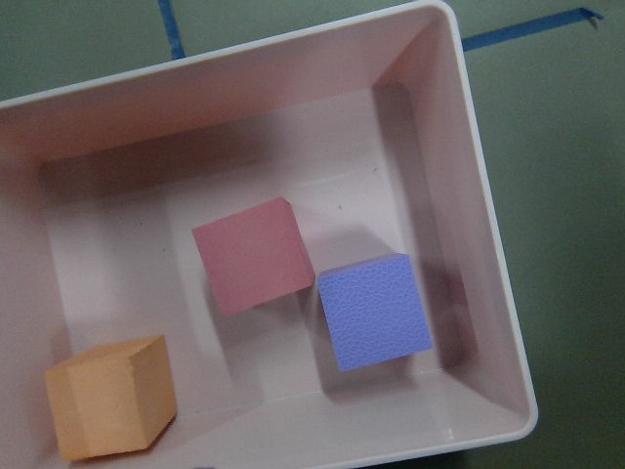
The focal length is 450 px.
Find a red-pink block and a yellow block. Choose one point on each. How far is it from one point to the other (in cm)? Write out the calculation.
Red-pink block: pixel (252, 249), depth ≈ 29.1 cm
Yellow block: pixel (111, 398), depth ≈ 30.0 cm
Difference across the image ≈ 13.7 cm
Depth difference = 30.0 − 29.1 = 0.9 cm
Straight-line distance = √(difference across the image² + depth difference²) = √(13.7² + 0.9²) = 13.7 cm
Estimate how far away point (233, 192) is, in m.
0.354
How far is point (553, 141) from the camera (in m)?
0.341
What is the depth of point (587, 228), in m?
0.340
